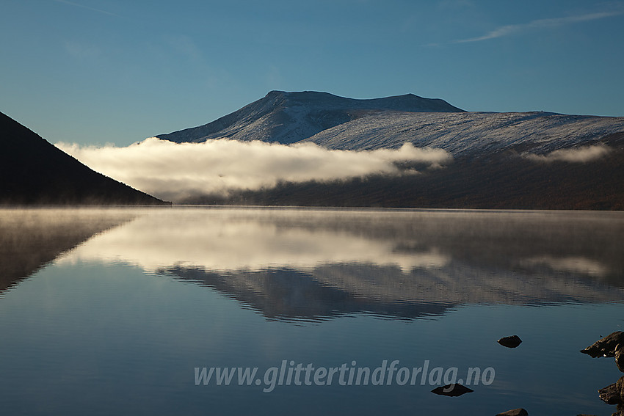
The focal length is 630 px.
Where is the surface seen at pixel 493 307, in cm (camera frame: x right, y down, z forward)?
(681, 371, 2350)

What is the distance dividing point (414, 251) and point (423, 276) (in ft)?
49.8

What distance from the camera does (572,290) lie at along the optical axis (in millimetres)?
27891

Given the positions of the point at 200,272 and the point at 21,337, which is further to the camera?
the point at 200,272

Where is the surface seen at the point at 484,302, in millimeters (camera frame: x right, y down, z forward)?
(6682, 3676, 24344)

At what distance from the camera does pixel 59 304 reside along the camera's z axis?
74.7ft

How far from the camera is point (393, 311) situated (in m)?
22.0

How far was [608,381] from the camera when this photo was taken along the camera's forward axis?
1441 cm

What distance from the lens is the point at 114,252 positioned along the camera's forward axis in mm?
43500

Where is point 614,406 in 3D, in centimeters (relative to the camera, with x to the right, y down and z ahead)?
(616, 405, 1277)

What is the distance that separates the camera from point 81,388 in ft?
42.7

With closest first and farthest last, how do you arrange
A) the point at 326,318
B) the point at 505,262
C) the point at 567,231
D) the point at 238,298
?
the point at 326,318, the point at 238,298, the point at 505,262, the point at 567,231

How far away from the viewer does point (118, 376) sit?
13797 mm

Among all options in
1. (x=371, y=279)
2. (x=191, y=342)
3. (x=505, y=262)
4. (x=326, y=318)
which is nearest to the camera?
(x=191, y=342)

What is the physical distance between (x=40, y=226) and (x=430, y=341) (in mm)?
70451

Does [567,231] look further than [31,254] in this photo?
Yes

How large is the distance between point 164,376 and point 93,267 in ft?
74.0

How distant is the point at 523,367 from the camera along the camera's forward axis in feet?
49.8

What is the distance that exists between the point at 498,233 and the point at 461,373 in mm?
60151

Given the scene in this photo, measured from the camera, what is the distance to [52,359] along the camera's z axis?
15.0 m

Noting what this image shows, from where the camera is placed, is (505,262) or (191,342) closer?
(191,342)

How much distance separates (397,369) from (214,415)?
16.1ft

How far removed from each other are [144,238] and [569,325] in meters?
44.7
